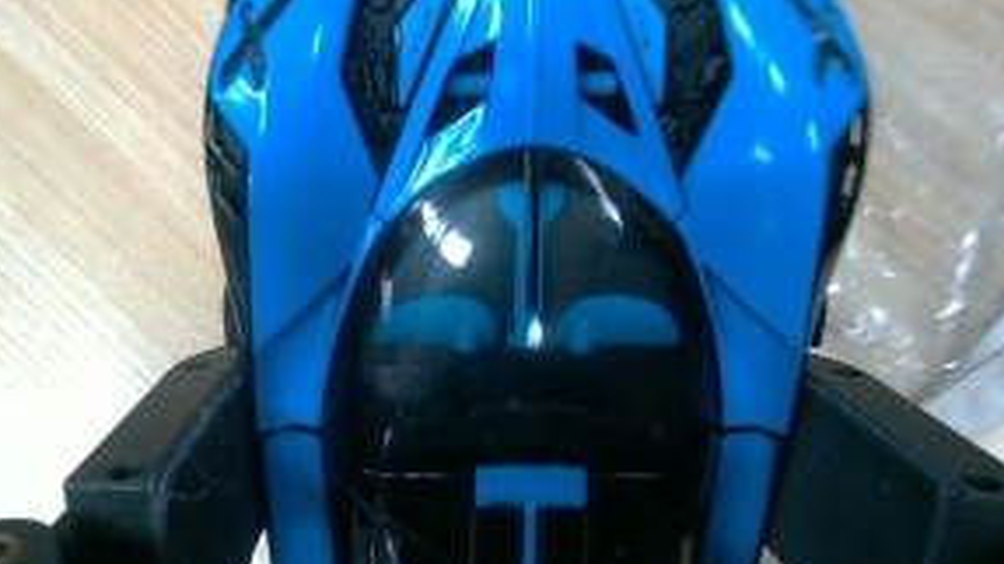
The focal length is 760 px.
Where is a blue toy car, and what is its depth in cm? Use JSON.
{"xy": [540, 124], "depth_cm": 6.9}
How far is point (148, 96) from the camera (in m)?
0.18
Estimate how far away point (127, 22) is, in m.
0.19
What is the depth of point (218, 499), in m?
0.08
